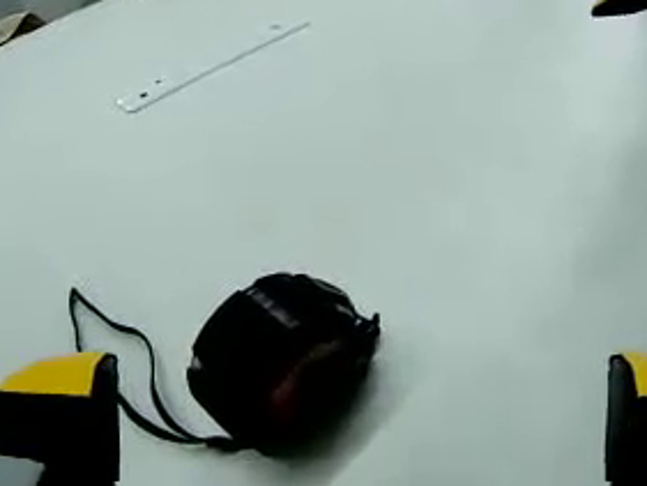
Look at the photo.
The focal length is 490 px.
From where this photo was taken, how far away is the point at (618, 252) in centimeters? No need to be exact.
30cm.

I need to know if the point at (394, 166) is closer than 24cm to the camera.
No.

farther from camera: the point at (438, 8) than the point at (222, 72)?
Yes.

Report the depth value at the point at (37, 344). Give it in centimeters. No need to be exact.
31cm.

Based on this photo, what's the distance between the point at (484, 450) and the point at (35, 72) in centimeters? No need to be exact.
82cm.

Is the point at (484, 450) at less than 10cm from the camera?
No.

